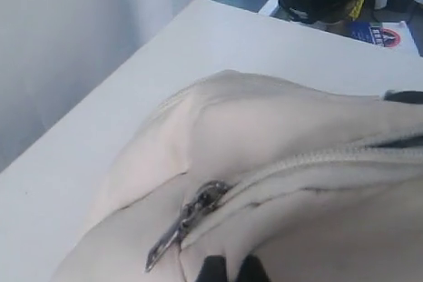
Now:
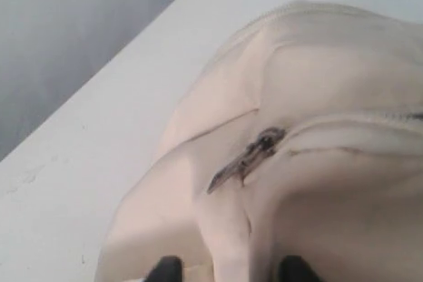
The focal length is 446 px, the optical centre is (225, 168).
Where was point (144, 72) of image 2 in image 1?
[99, 129]
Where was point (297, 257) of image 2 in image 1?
on the gripper
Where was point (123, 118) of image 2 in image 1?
[74, 178]
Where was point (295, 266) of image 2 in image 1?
on the gripper
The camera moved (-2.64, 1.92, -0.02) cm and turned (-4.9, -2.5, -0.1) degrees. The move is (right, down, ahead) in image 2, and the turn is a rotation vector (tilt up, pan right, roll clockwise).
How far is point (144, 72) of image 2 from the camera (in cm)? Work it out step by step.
In image 1: (99, 129)
Lens distortion: small
With the camera's turn undone = (99, 129) rotated by (4.9, 2.5, 0.1) degrees = (119, 91)
Parallax in x = 119 − 144 = -25 px
Pixels from centre = 119 − 225 = -106 px
Depth = (focal length × move right − pixels from centre × move ahead) ÷ parallax = (446 × (-2.64) − (-106) × (-0.02)) ÷ (-25) = (-1177.44 − 2.12) ÷ (-25) = -1179.56 ÷ (-25) = 47.2 cm
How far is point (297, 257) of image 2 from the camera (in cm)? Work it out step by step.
In image 1: it moves with the camera, so can't triangulate
Depth ≈ 11.4 cm
